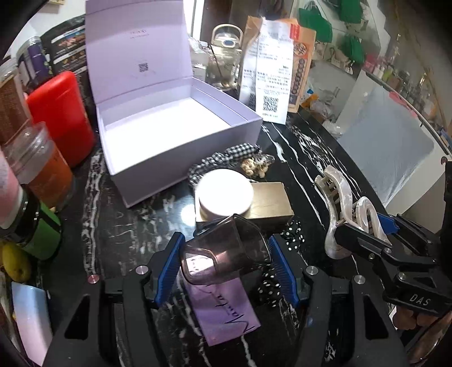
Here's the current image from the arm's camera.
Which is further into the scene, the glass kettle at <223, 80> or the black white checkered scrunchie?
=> The glass kettle
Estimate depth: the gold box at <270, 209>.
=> 17.0 cm
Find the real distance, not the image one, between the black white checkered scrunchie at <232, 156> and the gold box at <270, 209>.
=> 8.1 cm
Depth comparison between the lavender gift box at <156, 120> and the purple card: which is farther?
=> The lavender gift box
